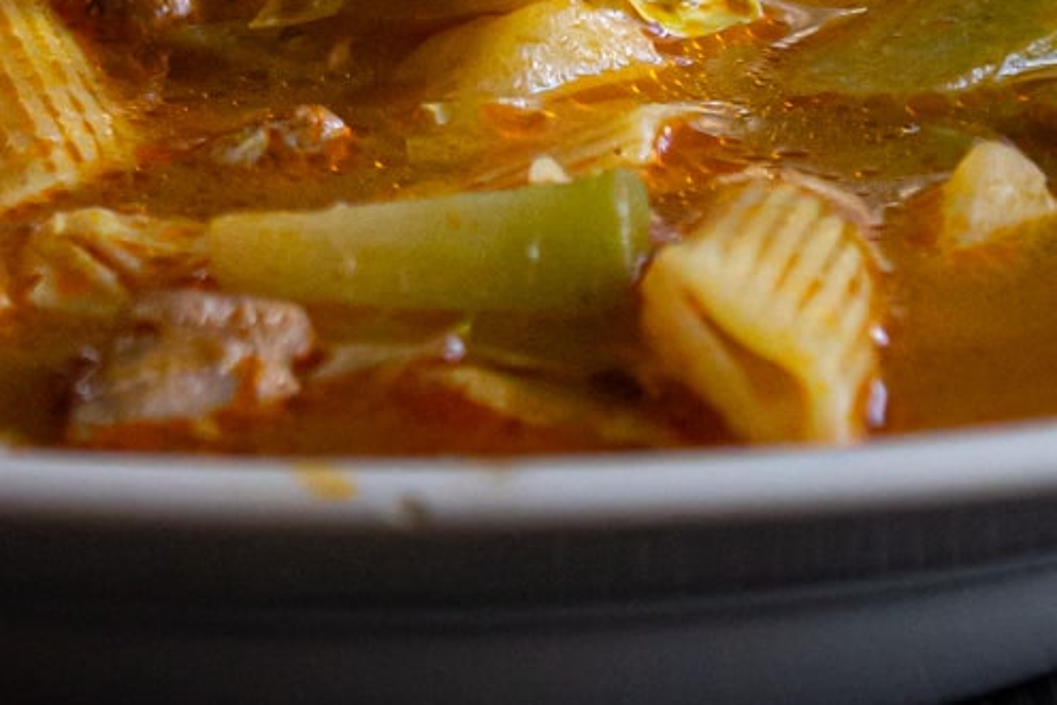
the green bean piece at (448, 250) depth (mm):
385
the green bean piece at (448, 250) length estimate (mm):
31
